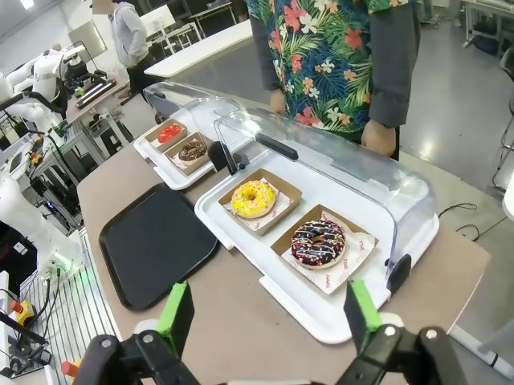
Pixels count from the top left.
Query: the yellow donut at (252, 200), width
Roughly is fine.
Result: roughly 9 centimeters
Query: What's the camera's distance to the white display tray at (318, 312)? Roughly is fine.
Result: roughly 42 centimeters
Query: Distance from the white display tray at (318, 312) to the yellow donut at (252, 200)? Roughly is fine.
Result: roughly 28 centimeters
